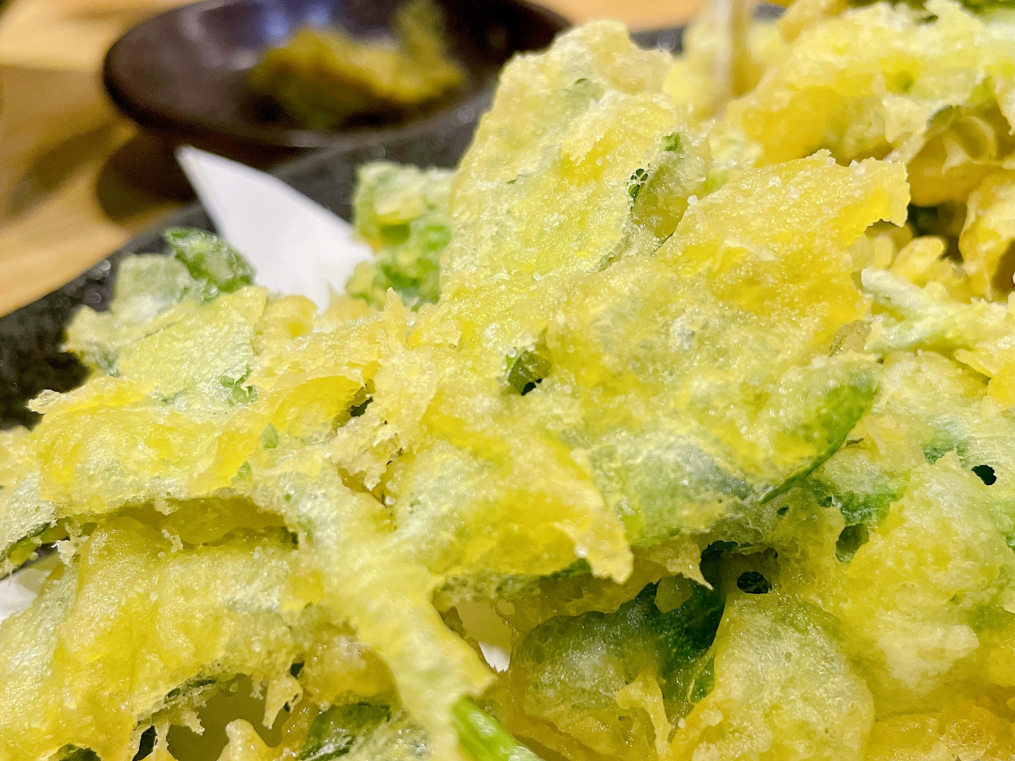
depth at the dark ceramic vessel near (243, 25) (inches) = 13.6
